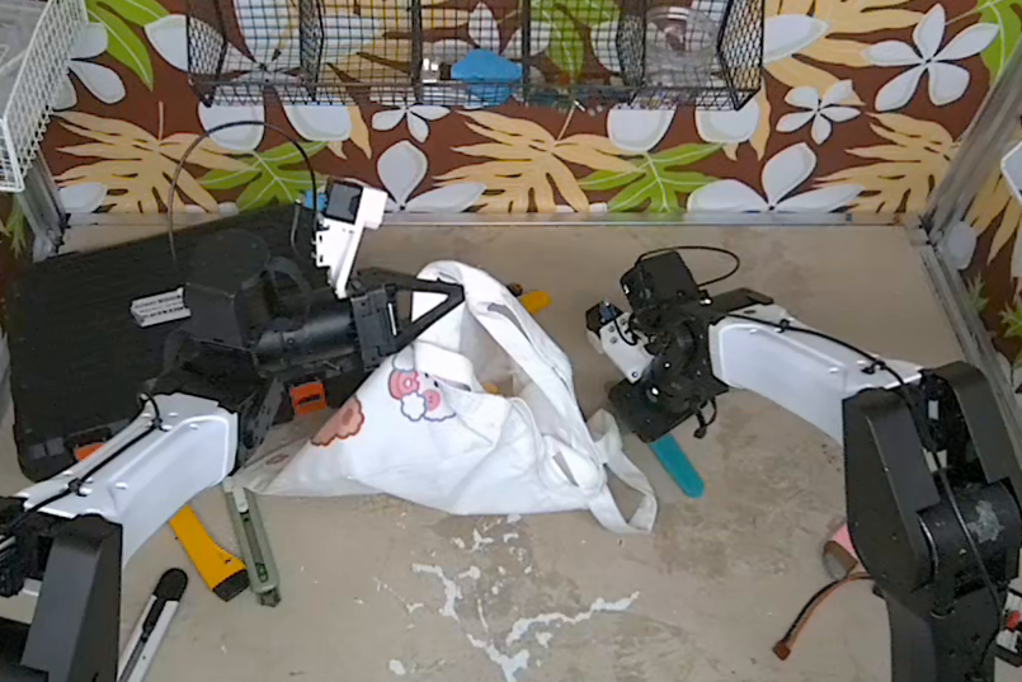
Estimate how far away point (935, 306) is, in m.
1.165
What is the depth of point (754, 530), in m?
0.958
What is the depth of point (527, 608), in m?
0.907
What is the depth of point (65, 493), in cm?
51.7
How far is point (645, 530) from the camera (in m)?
0.944
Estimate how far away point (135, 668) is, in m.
0.859
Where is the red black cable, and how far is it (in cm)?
(816, 598), 91.0 cm
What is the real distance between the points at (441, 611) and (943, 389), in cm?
51.1
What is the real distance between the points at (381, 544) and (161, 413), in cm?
37.6
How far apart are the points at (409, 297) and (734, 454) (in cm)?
45.1
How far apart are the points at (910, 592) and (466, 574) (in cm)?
45.8
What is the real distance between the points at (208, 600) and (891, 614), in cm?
60.8
